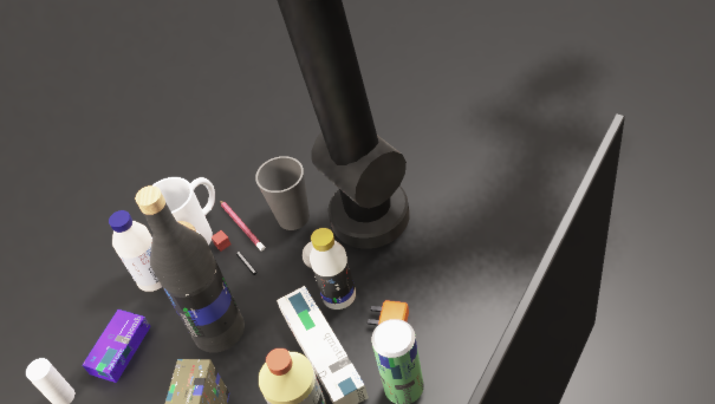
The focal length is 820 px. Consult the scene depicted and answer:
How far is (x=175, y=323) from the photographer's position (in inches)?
47.75

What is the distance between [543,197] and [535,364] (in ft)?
2.02

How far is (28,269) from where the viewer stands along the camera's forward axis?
4.332 ft

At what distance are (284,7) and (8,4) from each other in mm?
1137

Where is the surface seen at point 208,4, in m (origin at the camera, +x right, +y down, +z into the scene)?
(-0.309, -0.411, 1.718)

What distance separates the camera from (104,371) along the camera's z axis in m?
1.14

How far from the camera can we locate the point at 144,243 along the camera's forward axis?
1189 mm

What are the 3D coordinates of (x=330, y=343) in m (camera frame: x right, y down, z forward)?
(-0.037, 0.190, 1.107)

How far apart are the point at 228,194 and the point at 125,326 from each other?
286 millimetres

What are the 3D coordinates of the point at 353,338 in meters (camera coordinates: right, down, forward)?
(-0.005, 0.191, 1.151)

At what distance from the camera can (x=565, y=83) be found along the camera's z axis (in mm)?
1417

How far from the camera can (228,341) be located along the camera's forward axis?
1.16 meters

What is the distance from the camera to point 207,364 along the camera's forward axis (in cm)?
104.8

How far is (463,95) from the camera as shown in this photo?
1.44 meters

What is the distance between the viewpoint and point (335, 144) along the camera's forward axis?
1.11 metres

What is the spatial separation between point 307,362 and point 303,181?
311 mm
